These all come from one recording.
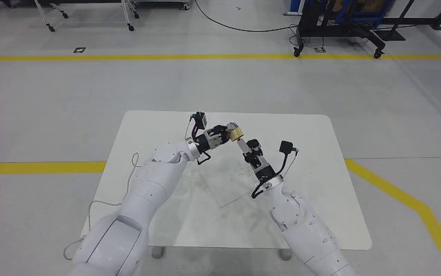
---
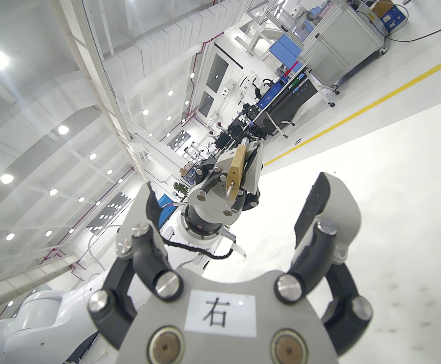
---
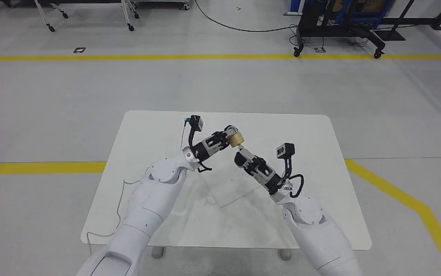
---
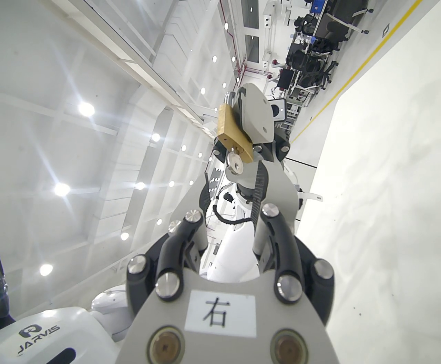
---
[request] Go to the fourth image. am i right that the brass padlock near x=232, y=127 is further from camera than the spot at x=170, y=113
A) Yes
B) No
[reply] B)
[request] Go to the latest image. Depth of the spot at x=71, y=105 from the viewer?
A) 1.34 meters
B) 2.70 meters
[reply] B)
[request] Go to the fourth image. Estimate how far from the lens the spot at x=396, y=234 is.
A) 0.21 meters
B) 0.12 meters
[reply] A)
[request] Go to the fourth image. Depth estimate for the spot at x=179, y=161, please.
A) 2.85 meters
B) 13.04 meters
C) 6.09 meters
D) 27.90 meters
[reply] C)
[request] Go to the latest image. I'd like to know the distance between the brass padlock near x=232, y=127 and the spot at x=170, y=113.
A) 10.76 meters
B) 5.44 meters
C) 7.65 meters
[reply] B)
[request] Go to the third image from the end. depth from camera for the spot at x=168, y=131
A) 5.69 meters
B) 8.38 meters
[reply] A)
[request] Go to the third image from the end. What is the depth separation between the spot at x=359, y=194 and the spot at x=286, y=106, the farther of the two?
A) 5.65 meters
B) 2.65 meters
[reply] B)
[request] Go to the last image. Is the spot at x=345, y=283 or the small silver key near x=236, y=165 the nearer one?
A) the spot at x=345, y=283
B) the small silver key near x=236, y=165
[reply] B)
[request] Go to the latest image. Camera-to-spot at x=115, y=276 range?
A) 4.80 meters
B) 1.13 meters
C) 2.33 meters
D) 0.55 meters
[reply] A)
